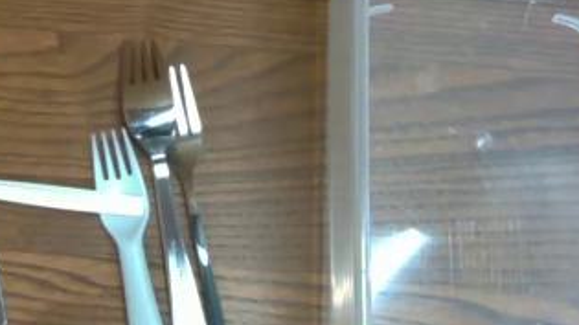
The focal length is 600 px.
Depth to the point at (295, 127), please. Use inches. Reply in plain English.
The distance between the lens and the point at (295, 127) is 13 inches.
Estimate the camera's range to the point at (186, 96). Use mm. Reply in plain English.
The camera sees the point at (186, 96) at a depth of 314 millimeters.
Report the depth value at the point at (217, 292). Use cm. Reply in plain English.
The depth of the point at (217, 292) is 29 centimeters.
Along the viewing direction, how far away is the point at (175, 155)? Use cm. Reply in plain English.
The depth of the point at (175, 155) is 30 centimeters.
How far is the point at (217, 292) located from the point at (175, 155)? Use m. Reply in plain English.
As the crow flies, the point at (217, 292) to the point at (175, 155) is 0.07 meters.
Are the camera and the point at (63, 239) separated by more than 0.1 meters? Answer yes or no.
yes
